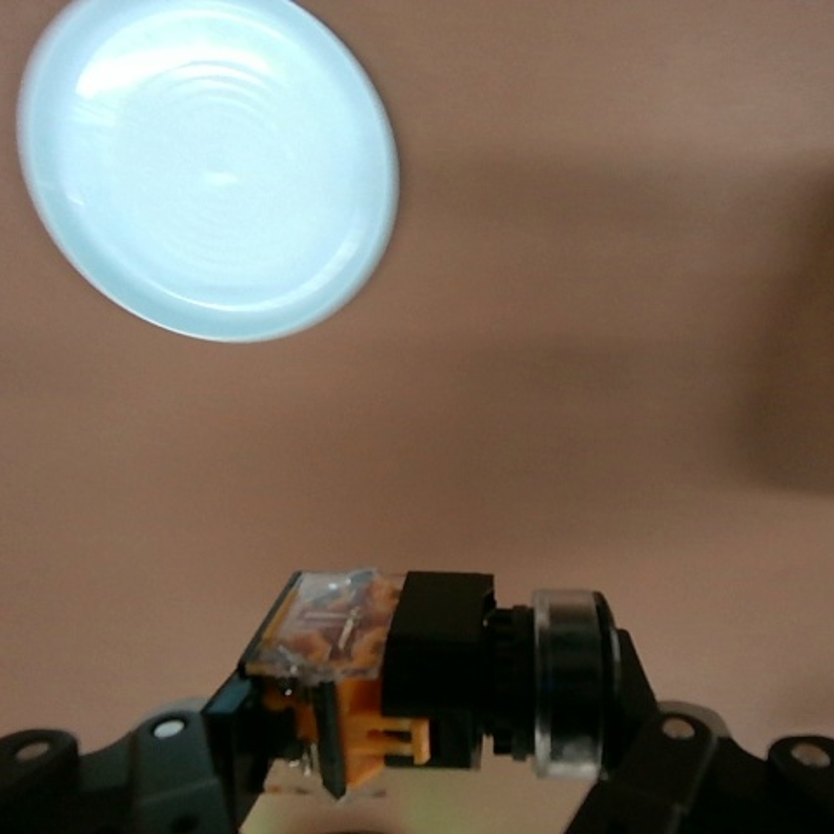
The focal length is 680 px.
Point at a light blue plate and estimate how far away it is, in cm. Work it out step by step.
Location: (211, 165)
Edge pixels: (23, 170), (397, 170)
Size in the image = 397 - 23 = 374 px
Actual size ≈ 19.0 cm
Distance from the camera = focal length * actual size / size in the image = 680 * 19.0 / 374 = 34.5 cm
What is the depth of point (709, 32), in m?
0.392
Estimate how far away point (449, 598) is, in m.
0.134
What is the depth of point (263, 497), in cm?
46.0
